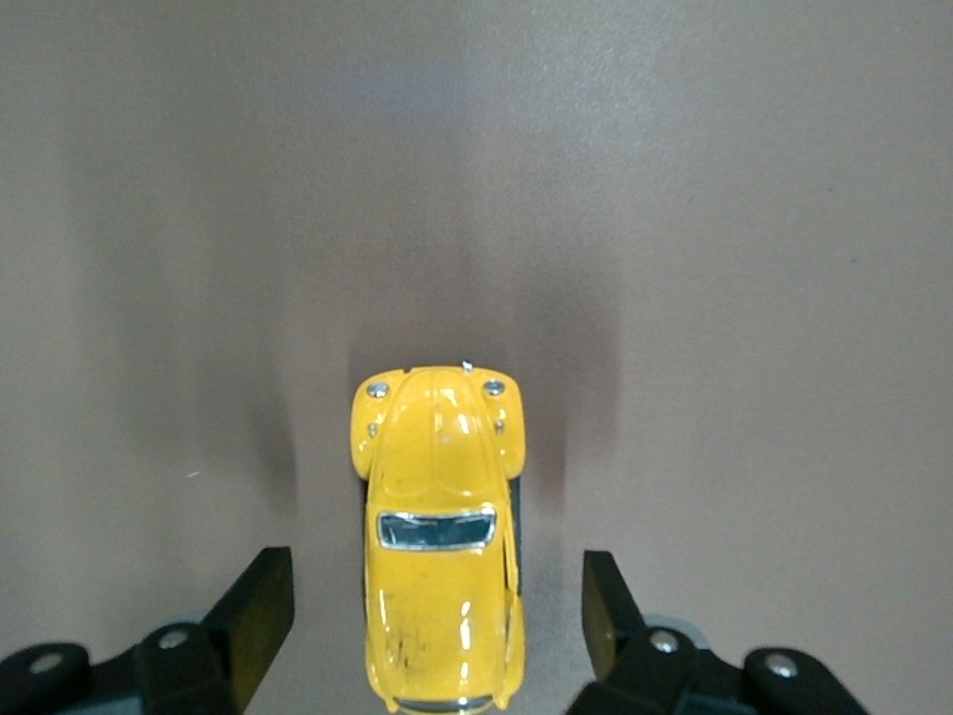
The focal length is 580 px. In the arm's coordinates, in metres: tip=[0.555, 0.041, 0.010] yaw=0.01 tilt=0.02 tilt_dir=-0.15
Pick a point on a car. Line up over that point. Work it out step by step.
Car: at (440, 566)
Spot straight below the gripper: (442, 569)
Offset right in the picture: about 0.000 m
Offset up in the picture: about 0.011 m
Picture right, in the arm's axes = (cos(yaw), sin(yaw)) = (cos(0.01), sin(0.01)) = (1.000, 0.010)
Picture up, in the arm's axes = (-sin(yaw), cos(yaw)) = (-0.010, 1.000)
Move = offset right * picture right + offset up * picture up = 0.000 * (1.000, 0.010) + 0.011 * (-0.010, 1.000) = (0.000, 0.011) m
Target = tip + move = (0.555, 0.041) + (0.000, 0.011) = (0.555, 0.052) m
Distance to move = sqrt(0.000^2 + 0.011^2) = 0.011 m
Already lined up (within 0.02 m)? 0.011 < 0.02, so yes
